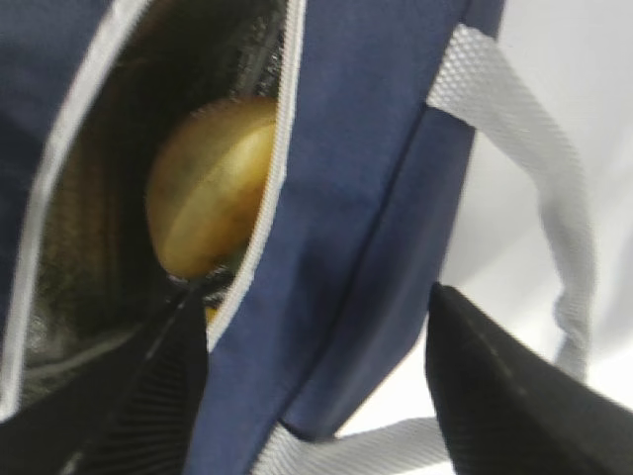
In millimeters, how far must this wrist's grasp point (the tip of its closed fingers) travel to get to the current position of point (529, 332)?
177

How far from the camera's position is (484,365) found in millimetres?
85

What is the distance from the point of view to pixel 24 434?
64mm

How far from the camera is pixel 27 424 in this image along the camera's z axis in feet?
0.220

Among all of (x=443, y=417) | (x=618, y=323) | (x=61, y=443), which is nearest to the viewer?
(x=61, y=443)

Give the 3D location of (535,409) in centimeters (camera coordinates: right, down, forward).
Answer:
(3.1, 2.7, 7.0)

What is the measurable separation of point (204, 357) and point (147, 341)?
0.028 m

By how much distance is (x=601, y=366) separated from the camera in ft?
0.766

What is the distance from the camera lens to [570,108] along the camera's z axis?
10.21 inches

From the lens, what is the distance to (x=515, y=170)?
0.883 feet

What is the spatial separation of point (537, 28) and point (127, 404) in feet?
0.951

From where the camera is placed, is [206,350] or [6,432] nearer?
[6,432]

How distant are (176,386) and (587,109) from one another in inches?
9.71

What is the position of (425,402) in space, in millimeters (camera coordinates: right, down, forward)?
(61, 105, 281)

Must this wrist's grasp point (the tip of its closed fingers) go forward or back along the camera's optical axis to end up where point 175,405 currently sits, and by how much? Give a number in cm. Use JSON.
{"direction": "back", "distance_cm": 2.4}

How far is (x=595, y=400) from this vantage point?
73 mm

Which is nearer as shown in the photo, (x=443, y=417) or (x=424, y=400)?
(x=443, y=417)

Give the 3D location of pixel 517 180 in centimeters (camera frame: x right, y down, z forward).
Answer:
(10.9, -2.1, 26.8)

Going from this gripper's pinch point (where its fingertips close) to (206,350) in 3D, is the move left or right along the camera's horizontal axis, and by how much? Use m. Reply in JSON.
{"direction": "left", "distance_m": 0.026}

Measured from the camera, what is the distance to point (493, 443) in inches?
3.20

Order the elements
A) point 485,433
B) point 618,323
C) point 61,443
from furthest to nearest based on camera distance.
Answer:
point 618,323 → point 485,433 → point 61,443

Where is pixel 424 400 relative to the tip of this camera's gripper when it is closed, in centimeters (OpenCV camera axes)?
(6.2, 7.9, 16.0)

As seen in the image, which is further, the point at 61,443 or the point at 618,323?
the point at 618,323

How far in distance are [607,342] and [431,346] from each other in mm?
166

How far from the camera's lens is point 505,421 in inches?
2.99

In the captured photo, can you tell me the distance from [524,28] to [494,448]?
0.266m

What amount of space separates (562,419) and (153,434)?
0.066 meters
